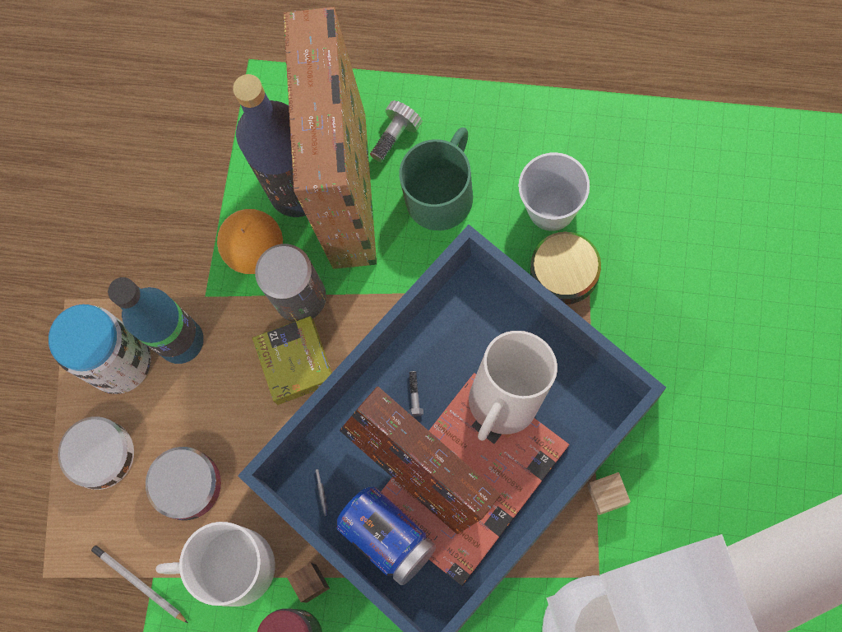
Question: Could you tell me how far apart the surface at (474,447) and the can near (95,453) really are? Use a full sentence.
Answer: Going straight from the surface at (474,447) to the can near (95,453) covers 1.5 ft.

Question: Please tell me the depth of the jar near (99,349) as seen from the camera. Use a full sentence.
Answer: Measured from the camera, the jar near (99,349) is 4.4 ft away.

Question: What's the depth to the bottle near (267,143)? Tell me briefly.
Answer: The bottle near (267,143) sits 4.3 ft from the camera.

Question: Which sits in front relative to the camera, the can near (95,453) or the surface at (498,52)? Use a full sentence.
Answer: Between the surface at (498,52) and the can near (95,453), the nearer to the camera turns out to be the can near (95,453).

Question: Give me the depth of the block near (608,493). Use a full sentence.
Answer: Seen from the camera, the block near (608,493) lies at a depth of 4.5 ft.

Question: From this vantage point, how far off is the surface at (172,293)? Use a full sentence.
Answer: Seen from the camera, the surface at (172,293) lies at a depth of 7.9 ft.

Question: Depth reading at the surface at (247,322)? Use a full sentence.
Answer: From the viewpoint of this photo, the surface at (247,322) is 4.9 ft away.

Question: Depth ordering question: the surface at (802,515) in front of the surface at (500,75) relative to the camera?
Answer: yes

